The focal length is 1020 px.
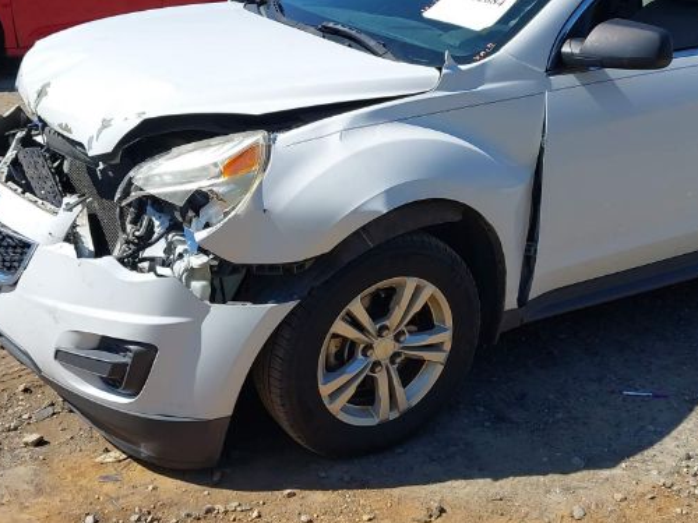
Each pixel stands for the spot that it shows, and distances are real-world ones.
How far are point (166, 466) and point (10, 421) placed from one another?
0.71m

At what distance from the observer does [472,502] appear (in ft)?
11.1

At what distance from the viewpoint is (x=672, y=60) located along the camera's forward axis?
380 cm

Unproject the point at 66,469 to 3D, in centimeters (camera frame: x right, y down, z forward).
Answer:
(-93, 68, 347)

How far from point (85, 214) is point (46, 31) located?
6015 mm

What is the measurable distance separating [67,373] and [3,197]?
748mm

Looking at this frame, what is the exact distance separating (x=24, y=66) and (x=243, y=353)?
1610 millimetres

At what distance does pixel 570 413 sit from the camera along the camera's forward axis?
3947 mm

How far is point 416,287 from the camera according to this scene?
11.2 ft

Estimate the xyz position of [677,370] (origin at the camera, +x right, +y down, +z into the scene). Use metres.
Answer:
(1.40, 0.46, 4.33)

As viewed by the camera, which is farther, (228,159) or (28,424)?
(28,424)

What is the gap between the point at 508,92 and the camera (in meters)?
3.50

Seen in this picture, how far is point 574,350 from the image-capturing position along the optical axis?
14.6 feet

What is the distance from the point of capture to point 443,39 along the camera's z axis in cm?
370

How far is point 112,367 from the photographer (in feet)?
10.1

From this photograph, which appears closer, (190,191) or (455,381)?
(190,191)

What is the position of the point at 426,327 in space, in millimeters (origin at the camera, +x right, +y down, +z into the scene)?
(270, 227, 3561)

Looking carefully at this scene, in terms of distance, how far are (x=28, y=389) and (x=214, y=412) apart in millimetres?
1053

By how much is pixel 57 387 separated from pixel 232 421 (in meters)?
0.70

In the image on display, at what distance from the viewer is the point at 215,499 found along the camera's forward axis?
3.33m

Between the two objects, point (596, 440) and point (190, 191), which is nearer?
point (190, 191)
